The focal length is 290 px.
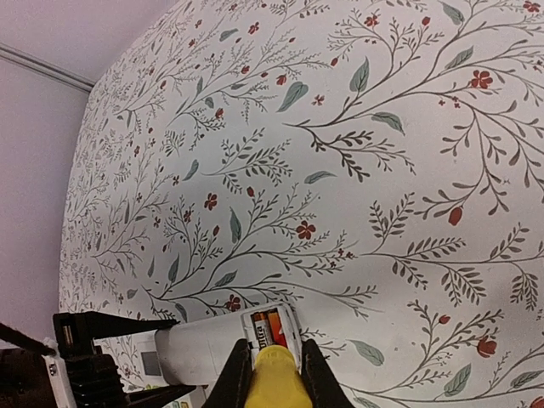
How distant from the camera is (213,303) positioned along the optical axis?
242mm

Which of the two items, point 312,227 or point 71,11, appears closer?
point 312,227

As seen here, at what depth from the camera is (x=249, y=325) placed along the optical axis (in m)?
0.194

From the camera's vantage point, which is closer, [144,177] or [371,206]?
[371,206]

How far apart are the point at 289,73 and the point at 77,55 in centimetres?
69.7

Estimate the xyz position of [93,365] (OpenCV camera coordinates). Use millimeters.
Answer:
(-89, 81, 109)

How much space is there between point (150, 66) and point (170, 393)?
47.9 centimetres

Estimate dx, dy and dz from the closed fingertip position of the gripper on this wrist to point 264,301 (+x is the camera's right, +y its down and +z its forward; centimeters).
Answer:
(-0.7, 2.2, 11.8)

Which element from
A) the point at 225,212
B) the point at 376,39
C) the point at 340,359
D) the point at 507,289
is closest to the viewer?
the point at 507,289

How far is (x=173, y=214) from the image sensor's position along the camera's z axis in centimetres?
29.9

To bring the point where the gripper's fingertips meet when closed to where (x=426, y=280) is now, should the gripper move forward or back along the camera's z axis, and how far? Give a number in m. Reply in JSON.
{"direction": "forward", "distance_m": 0.056}

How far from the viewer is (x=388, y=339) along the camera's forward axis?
0.506 ft

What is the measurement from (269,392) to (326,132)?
0.181m

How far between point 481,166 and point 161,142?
13.35 inches

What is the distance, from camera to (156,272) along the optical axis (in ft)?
0.987

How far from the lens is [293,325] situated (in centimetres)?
18.9

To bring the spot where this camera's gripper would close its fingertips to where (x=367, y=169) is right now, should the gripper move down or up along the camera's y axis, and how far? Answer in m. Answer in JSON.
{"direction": "up", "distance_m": 0.074}

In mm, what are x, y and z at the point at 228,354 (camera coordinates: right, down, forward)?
(-33, 110, 191)

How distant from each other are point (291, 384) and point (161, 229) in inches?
10.88

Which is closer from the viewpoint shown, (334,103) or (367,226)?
(367,226)

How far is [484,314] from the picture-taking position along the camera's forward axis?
12.5 cm

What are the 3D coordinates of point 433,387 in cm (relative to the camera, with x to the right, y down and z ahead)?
(9.6, 11.0, 13.0)

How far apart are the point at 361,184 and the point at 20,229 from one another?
76.1 centimetres

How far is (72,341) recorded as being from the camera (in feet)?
0.529

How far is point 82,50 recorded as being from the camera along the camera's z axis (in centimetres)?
57.1

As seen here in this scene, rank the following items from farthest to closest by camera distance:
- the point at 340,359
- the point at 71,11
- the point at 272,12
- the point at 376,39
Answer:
the point at 71,11
the point at 272,12
the point at 376,39
the point at 340,359

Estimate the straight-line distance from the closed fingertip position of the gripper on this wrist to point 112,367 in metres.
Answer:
0.090
